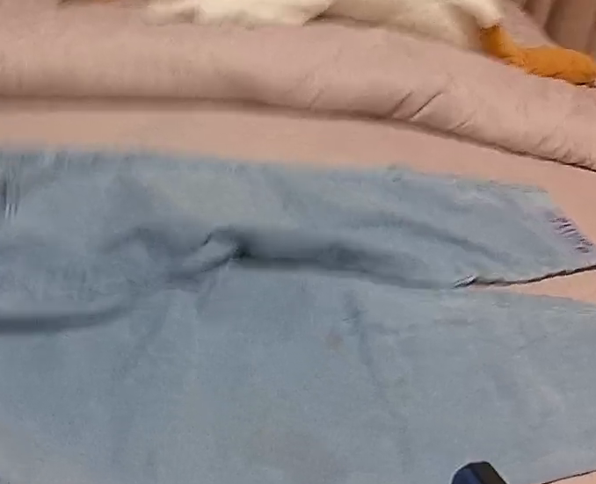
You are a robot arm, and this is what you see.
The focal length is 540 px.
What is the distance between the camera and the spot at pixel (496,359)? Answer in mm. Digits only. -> 373
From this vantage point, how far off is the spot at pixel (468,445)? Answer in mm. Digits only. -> 309
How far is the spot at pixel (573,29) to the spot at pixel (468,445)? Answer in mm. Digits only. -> 1543
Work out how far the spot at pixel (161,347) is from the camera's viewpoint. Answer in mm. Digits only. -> 304
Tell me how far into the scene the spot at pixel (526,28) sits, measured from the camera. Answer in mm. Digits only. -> 997
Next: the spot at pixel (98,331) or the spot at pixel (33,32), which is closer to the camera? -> spot at pixel (98,331)
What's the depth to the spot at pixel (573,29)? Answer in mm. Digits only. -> 1410
